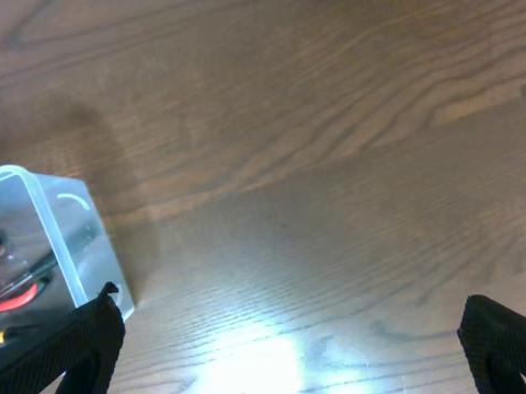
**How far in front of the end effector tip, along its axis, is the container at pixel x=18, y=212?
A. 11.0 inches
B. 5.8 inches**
A. 11.0 inches

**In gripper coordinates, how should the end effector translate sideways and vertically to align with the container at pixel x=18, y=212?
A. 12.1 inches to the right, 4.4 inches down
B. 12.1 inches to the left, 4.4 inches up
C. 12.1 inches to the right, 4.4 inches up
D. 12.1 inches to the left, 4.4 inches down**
D. 12.1 inches to the left, 4.4 inches down

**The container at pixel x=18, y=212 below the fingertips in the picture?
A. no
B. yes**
A. no

